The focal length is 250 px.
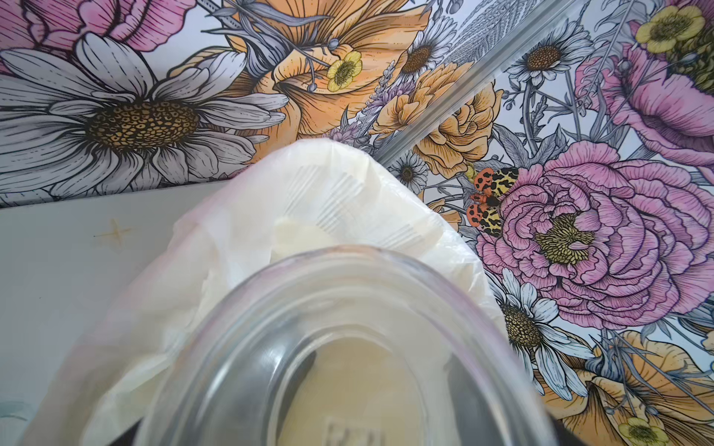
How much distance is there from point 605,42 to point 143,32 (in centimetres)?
66.0

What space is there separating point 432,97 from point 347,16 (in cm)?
35.9

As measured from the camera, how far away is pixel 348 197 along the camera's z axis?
23.1 centimetres

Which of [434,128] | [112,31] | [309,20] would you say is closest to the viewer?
[112,31]

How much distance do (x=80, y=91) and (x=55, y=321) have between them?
228 mm

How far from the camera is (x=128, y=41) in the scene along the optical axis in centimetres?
20.5

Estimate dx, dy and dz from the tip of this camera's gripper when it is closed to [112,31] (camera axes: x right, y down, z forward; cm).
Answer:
(-18.5, -18.5, 9.9)

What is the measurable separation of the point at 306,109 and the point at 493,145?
0.431 metres

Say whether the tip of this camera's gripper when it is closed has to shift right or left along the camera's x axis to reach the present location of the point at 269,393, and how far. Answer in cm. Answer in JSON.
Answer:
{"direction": "left", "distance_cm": 2.4}

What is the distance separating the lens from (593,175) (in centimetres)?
46.8

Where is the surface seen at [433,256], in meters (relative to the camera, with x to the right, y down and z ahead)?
(0.082, 0.037, 0.245)

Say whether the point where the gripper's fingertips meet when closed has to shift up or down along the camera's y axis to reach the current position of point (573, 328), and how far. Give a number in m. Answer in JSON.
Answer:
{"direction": "down", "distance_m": 0.175}

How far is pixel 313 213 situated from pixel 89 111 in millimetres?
232

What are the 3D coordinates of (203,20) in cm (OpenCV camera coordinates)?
(-12.7, -16.0, 21.8)

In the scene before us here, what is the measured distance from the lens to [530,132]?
1.702ft

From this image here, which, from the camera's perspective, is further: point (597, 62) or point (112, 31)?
point (597, 62)

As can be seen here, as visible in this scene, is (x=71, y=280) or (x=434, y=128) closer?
(x=71, y=280)

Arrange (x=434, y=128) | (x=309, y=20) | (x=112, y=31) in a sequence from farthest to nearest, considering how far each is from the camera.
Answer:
(x=434, y=128), (x=309, y=20), (x=112, y=31)

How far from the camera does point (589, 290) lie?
1.659 feet

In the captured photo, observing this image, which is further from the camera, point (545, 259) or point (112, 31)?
point (545, 259)

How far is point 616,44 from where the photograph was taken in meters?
0.420

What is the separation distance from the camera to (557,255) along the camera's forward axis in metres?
0.528

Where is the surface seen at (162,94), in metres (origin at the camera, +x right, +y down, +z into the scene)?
(-0.194, -0.118, 0.260)

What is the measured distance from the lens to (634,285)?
46.0 centimetres

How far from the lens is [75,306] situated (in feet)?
0.921

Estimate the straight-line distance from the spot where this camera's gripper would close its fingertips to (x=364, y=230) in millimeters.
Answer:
165

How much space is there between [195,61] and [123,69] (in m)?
0.059
